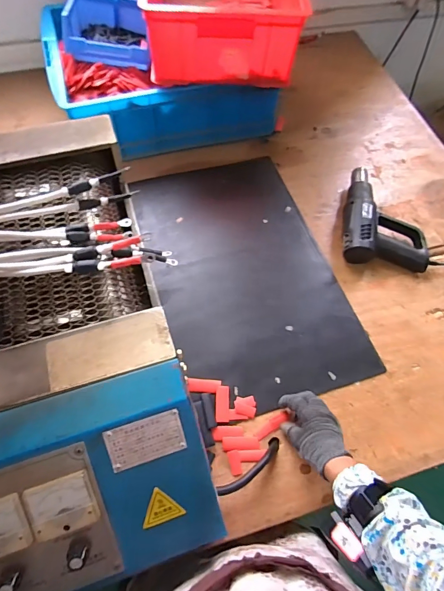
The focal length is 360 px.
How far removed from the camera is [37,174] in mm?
567

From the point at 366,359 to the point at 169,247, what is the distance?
44.9cm

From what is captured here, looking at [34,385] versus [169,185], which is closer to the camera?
[34,385]

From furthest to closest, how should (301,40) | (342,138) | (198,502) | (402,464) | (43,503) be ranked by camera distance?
(301,40), (342,138), (402,464), (198,502), (43,503)

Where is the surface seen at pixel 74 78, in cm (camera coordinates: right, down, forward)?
(-31.1, -45.6, 75.3)

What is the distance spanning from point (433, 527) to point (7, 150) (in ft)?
2.45

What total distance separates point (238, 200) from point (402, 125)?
0.53m

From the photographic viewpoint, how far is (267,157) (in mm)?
879

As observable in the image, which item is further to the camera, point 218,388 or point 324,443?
point 218,388

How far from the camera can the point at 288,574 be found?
1.261ft

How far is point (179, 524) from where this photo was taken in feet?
1.39

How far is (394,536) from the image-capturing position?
0.38m

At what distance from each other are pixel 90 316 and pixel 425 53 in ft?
4.30

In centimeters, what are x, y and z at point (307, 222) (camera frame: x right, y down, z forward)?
(19.4, -16.5, 80.7)

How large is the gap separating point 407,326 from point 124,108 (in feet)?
2.39

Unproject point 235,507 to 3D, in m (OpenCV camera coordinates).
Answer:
(0.022, 0.333, 0.562)

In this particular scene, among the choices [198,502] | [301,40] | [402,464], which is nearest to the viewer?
[198,502]

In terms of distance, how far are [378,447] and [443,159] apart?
2.386 ft

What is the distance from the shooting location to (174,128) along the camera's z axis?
823mm

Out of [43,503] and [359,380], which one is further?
[359,380]

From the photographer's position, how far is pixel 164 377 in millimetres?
410

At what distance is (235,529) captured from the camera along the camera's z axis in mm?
550

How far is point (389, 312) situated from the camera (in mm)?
723
